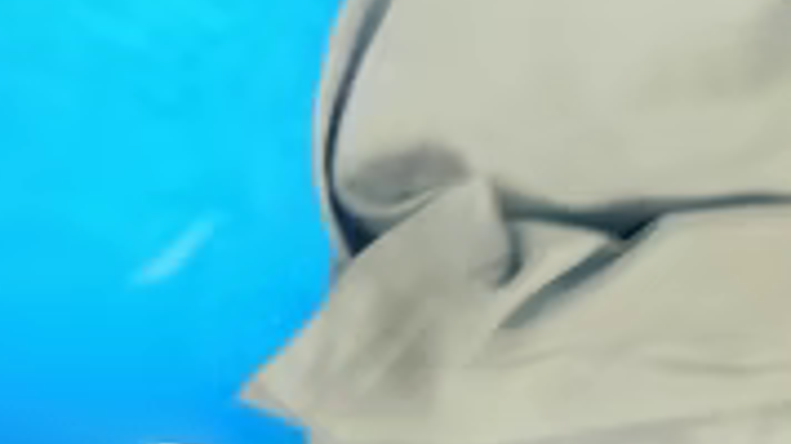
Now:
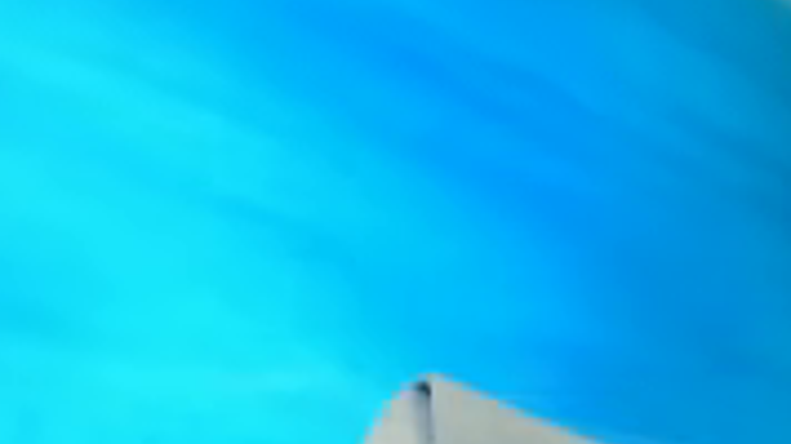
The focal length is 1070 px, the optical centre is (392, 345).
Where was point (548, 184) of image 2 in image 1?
out of view
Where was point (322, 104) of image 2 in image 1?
out of view
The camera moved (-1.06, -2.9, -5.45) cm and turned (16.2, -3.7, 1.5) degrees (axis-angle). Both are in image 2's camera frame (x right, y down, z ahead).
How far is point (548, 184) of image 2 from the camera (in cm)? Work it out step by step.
In image 1: out of view, so can't triangulate
Estimated depth ≈ 32.3 cm
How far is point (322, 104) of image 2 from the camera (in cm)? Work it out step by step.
In image 1: out of view, so can't triangulate
Estimated depth ≈ 29.7 cm
